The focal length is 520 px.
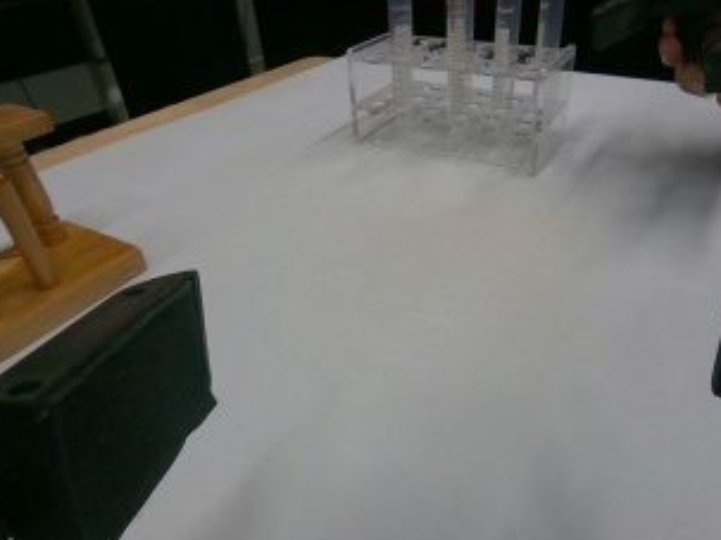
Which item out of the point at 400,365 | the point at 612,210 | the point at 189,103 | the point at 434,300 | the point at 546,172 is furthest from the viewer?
the point at 189,103

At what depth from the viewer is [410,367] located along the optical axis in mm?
224

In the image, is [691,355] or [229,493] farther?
[691,355]

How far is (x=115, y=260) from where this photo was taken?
288 mm

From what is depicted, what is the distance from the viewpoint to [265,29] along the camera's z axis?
150.1 centimetres

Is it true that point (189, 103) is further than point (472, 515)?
Yes

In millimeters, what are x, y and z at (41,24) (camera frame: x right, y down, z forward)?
(-935, -725, 1621)

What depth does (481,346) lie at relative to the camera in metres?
0.230

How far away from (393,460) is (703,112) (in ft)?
1.465

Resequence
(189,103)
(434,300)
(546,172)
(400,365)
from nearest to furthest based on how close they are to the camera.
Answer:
(400,365) → (434,300) → (546,172) → (189,103)

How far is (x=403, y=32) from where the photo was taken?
37.2cm

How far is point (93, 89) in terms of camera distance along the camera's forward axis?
1.740 meters

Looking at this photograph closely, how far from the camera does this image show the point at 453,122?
382 millimetres

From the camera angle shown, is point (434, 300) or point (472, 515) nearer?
point (472, 515)

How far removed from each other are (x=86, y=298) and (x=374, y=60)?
25.2 cm

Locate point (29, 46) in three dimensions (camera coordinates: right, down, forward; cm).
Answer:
(-96.5, -65.8, 161.6)

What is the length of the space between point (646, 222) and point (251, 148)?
0.309 m

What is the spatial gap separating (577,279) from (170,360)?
0.230 metres

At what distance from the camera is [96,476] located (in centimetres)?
6.6

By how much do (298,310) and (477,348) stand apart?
0.091m

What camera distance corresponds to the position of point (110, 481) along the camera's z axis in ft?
0.225

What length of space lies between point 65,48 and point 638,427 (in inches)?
76.99

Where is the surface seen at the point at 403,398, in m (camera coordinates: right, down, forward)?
(0.018, 0.053, 0.211)
